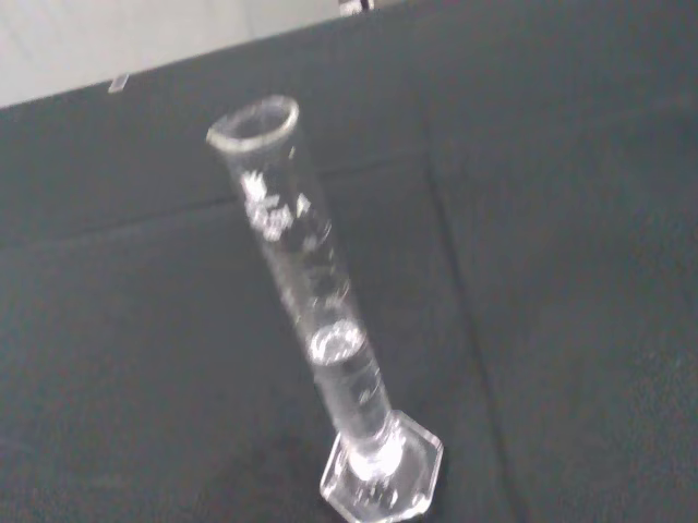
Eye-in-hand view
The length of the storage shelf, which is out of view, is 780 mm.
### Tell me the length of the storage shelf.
The storage shelf is 780 mm long.

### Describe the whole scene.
A clear measuring cylinder with a hexagonal base stands on a dark, creased surface, with some clear liquid inside it. A pale area is visible beyond the dark surface at the top left. The picture is slightly blurry and tilted.

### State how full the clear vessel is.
It is partly filled, with the liquid below the halfway point.

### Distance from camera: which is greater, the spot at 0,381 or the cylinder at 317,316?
the spot at 0,381

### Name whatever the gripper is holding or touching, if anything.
Nothing visible

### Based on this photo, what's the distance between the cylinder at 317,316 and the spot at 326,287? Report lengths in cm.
1.5 cm

